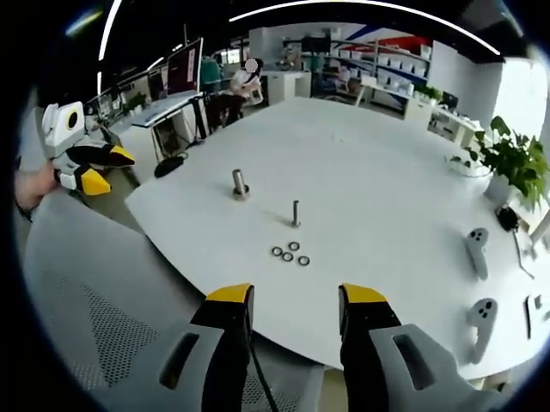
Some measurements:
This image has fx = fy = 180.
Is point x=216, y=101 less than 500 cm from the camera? yes
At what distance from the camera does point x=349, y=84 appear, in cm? 371.9 cm or so.
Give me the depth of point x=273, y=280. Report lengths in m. Point x=273, y=280 sits about 0.259 m away.
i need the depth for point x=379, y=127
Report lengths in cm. Close to 71.3 cm.
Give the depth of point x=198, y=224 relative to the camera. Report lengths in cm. 33.5 cm.
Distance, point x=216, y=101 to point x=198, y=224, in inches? Somewhere around 103.4 in.
